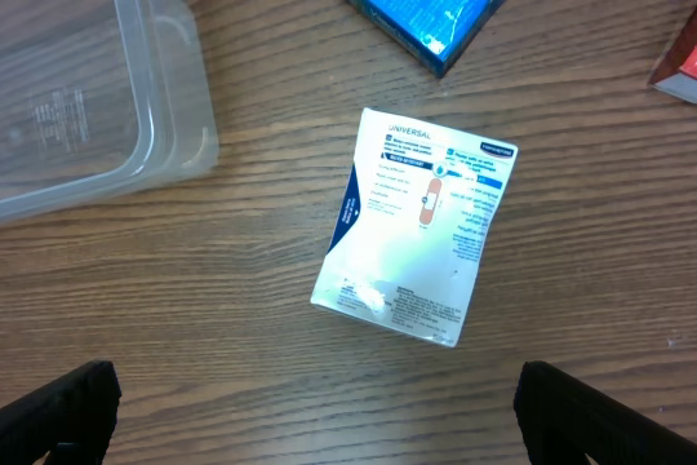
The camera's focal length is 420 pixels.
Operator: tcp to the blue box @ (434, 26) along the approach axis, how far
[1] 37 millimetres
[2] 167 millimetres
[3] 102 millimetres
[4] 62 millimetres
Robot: [2] 167 millimetres
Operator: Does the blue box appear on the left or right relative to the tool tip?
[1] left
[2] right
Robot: [2] right
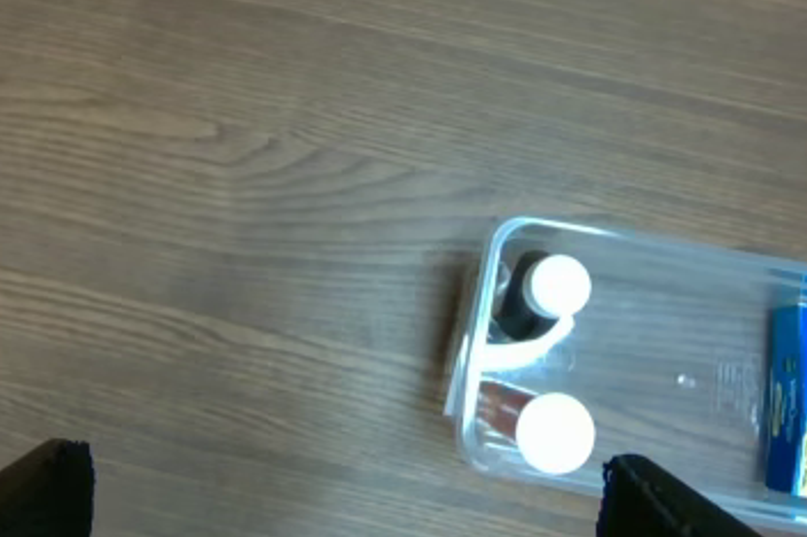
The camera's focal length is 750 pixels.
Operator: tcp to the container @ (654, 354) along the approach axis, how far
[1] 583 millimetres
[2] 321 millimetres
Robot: [2] 321 millimetres
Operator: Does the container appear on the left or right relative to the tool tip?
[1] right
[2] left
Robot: [1] right
